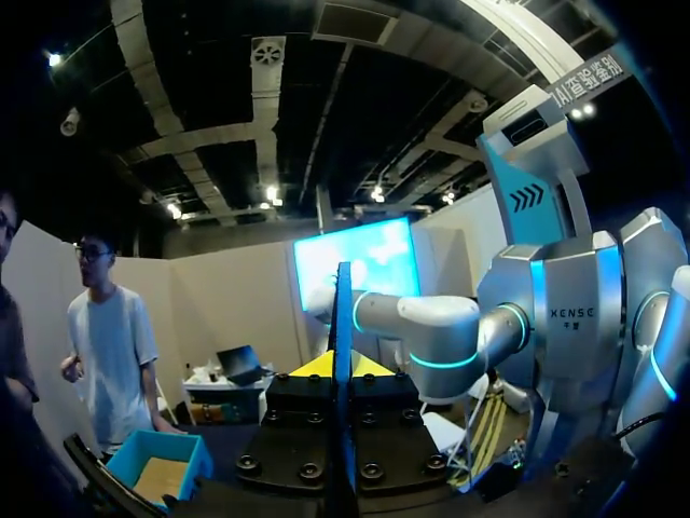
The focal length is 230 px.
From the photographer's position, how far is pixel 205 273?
2212 millimetres

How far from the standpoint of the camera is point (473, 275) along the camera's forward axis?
2732 mm

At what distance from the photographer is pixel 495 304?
1.561ft

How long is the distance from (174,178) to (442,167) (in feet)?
26.308

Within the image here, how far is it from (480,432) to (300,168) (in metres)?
6.596

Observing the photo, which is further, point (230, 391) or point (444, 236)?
point (444, 236)

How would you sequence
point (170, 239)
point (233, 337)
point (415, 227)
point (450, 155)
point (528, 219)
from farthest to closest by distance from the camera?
point (170, 239) > point (450, 155) > point (415, 227) > point (233, 337) > point (528, 219)

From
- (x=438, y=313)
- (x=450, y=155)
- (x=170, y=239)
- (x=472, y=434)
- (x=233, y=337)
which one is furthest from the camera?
(x=170, y=239)

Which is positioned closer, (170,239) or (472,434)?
(472,434)

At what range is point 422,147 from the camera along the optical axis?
17.325 ft

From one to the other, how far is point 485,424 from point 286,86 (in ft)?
18.941

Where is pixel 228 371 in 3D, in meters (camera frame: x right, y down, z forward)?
(-0.958, 0.893, 1.573)

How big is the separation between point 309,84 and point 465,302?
4.853 meters

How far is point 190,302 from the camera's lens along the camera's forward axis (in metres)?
2.156

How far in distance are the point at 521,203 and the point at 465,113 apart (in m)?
4.182

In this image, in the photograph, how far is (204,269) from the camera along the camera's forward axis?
2216mm

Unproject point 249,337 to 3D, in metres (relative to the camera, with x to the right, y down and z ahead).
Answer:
(-0.990, 0.771, 2.185)

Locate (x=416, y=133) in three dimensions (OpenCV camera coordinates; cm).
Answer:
(188.8, -336.6, 495.4)

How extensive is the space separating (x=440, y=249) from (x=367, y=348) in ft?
4.699

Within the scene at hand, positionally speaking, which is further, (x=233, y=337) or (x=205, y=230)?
(x=205, y=230)

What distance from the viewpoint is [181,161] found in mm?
4399

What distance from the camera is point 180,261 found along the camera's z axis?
2.193m

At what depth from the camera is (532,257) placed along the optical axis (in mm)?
375
